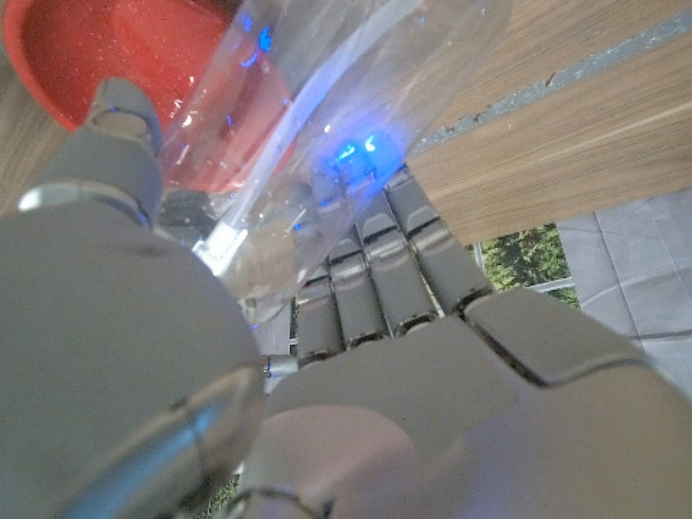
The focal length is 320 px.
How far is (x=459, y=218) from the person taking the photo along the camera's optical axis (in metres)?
0.47

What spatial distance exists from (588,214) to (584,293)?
108 millimetres

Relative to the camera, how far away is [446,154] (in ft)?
1.13

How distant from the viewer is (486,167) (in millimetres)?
365

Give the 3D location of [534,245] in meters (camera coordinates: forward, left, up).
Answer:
(0.486, -0.289, 0.019)

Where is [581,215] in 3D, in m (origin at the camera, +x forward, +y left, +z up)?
(0.458, -0.343, 0.058)

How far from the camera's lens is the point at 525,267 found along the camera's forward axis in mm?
484

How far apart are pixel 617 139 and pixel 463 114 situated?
172mm

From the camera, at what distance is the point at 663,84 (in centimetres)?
26.7

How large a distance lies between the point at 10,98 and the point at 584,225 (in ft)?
2.15

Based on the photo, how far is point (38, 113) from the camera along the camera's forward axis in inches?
11.88

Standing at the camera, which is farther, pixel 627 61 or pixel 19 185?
pixel 19 185

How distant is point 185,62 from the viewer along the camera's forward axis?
240 mm

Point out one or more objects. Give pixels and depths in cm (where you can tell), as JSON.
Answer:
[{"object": "bowl", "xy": [91, 58], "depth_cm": 22.5}, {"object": "clear bottle", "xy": [320, 100]}]

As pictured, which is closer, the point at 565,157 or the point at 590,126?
the point at 590,126

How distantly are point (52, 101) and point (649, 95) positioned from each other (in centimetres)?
45.9

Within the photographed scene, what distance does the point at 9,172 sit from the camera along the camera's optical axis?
377 millimetres

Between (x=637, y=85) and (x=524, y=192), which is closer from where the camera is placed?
(x=637, y=85)
